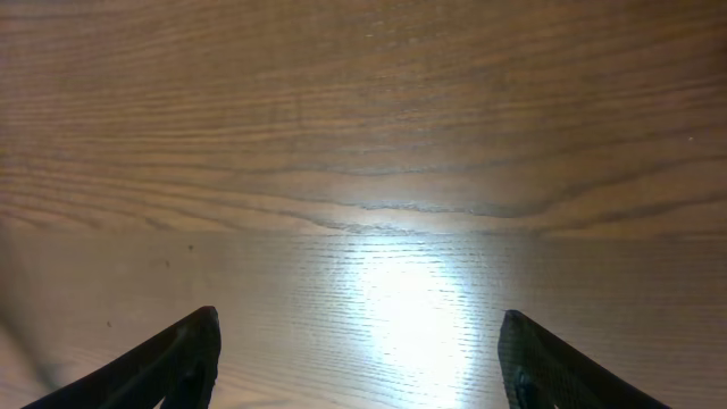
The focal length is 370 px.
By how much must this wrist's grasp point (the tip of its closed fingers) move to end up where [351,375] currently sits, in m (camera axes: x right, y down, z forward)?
(-0.007, 0.120, 0.235)

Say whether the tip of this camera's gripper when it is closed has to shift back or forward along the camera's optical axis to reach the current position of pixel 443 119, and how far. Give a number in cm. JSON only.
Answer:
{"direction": "forward", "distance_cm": 14.9}

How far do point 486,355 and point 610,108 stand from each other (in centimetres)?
19.2

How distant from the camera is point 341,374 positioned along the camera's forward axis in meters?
0.333

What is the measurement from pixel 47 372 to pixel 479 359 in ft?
1.836

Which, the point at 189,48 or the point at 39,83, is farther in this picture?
the point at 39,83

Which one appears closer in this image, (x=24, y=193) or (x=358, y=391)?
(x=358, y=391)

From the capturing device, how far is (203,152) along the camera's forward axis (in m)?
0.311

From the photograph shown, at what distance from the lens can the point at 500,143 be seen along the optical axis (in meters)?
0.238

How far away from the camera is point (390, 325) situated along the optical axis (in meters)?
0.302

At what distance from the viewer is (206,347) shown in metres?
0.089

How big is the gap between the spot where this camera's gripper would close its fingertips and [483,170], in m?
0.181

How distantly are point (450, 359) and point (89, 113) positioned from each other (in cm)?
38.7

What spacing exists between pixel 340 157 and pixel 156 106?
0.171 metres

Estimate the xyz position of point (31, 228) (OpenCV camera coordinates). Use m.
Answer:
(-0.372, 0.029, 0.413)

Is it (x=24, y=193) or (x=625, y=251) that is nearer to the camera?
(x=625, y=251)

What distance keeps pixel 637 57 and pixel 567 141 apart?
0.056 meters

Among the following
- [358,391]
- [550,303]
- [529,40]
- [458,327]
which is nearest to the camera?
[529,40]

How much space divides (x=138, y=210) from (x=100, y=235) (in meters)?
0.068

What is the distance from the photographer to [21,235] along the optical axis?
0.422 m

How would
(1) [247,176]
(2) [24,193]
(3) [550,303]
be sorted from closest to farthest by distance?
(3) [550,303] → (1) [247,176] → (2) [24,193]

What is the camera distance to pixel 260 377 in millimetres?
366

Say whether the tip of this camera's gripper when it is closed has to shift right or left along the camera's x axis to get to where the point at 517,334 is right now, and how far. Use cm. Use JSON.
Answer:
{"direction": "right", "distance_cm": 3.8}

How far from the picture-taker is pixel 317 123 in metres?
0.272

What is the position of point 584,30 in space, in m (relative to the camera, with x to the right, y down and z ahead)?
(0.127, -0.098, 0.207)

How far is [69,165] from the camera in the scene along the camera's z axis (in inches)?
14.40

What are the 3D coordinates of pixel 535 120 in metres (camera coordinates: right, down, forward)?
(0.109, -0.051, 0.228)
